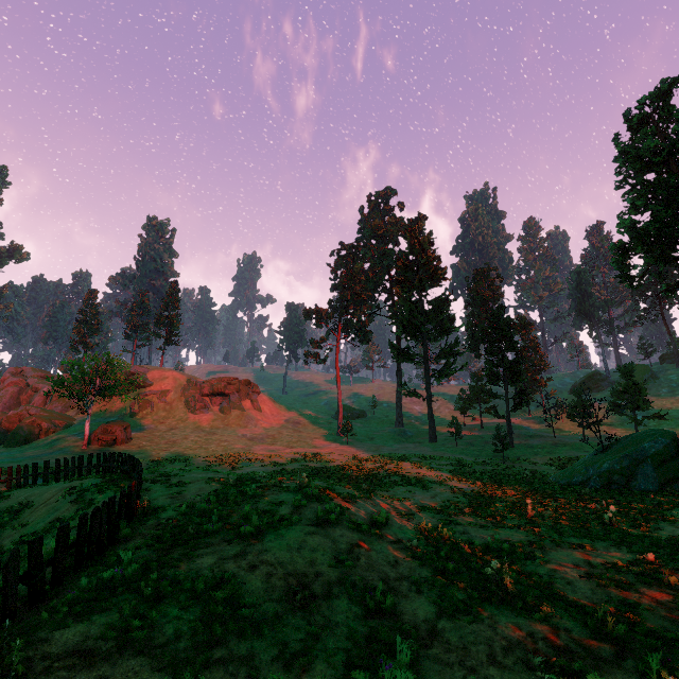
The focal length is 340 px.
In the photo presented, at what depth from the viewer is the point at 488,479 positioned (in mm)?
24672

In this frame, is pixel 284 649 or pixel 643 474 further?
pixel 643 474

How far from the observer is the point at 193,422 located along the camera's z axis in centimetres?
4769

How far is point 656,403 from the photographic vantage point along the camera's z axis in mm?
49312

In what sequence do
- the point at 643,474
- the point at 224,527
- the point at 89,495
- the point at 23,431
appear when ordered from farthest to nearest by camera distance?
the point at 23,431
the point at 643,474
the point at 89,495
the point at 224,527

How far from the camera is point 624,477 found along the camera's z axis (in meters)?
18.7

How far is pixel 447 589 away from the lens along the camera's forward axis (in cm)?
816

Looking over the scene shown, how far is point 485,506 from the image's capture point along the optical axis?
646 inches

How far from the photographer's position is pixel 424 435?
49469mm

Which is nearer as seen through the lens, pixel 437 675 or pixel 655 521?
pixel 437 675

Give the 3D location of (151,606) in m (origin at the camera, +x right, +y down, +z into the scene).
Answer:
(-3.28, 4.65, 5.92)

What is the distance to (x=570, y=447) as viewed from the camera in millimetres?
35469

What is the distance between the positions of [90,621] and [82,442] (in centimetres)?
4020

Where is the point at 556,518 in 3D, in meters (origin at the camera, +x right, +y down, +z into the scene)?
(8.85, 7.29, 13.85)

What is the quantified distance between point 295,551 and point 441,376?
38.2m

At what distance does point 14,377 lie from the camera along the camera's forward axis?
56.5 metres

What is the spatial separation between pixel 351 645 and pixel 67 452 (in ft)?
130

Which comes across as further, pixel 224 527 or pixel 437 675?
pixel 224 527

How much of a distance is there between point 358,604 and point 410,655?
5.65 ft

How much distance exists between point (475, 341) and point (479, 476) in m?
27.1

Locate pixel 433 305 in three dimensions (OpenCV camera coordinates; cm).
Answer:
(1243, -456, 4494)

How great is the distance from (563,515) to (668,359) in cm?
7219

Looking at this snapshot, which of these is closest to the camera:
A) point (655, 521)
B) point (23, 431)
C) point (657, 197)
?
point (655, 521)
